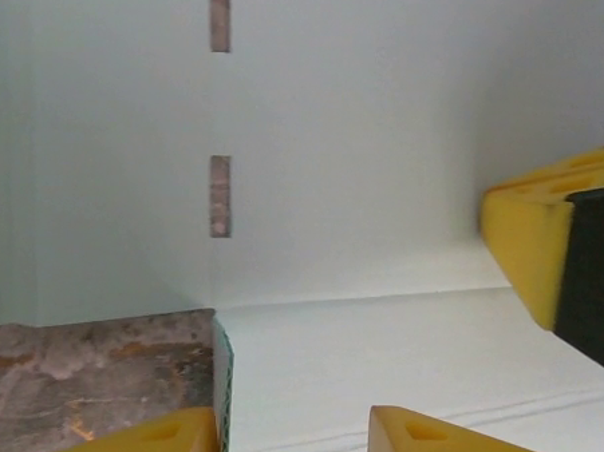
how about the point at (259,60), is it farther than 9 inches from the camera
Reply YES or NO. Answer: NO
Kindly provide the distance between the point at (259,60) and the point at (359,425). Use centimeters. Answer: 10.4 centimeters
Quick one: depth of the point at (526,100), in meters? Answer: 0.170 meters
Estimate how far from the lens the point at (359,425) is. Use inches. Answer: 5.9 inches
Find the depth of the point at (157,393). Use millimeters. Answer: 126 millimeters
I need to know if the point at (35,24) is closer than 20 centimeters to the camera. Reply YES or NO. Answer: YES
